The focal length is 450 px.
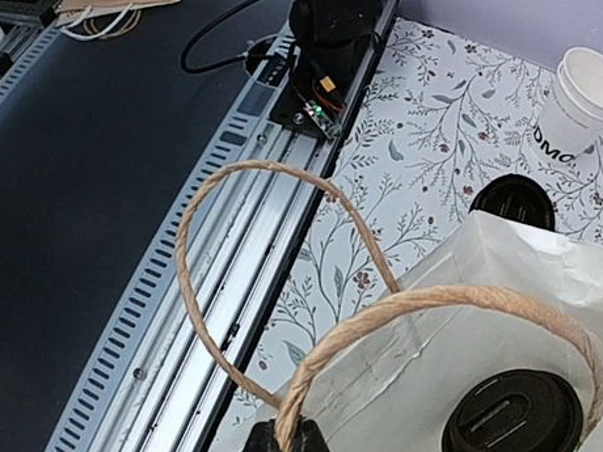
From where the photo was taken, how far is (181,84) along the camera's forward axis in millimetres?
519

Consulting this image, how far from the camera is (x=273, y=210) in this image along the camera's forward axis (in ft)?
1.466

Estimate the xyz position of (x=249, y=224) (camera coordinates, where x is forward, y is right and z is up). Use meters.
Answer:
(0.439, -0.051, 0.001)

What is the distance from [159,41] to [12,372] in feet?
1.495

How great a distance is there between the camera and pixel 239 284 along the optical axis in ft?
1.355

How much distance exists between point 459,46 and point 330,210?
320mm

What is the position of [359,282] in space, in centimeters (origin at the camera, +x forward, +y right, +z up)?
(41.6, 5.5, -5.3)

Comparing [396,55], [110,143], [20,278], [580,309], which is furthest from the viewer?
[396,55]

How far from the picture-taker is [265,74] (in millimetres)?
527

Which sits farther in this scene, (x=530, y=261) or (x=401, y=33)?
(x=401, y=33)

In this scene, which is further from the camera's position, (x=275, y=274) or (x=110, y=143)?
(x=110, y=143)

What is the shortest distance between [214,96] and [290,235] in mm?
202

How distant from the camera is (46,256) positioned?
42.0 centimetres

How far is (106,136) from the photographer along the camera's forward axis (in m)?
0.485

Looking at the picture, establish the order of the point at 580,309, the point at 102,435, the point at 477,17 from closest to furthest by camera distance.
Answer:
1. the point at 580,309
2. the point at 102,435
3. the point at 477,17

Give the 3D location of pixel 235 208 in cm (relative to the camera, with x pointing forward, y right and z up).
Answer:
(44.6, -6.6, 1.7)

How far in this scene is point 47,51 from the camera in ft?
1.826

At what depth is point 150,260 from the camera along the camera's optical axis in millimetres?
421

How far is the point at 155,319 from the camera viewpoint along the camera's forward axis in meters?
0.396

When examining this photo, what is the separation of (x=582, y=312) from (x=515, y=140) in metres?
0.376

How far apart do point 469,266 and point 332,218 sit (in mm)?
256

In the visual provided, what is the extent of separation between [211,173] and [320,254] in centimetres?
14.5

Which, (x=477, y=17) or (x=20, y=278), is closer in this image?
(x=20, y=278)
